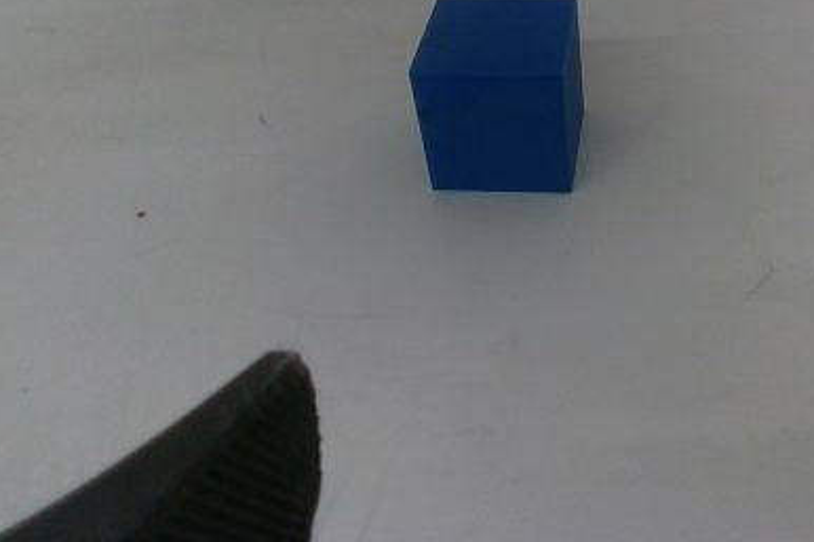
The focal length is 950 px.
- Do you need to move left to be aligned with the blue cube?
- Yes.
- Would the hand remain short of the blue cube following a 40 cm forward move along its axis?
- No.
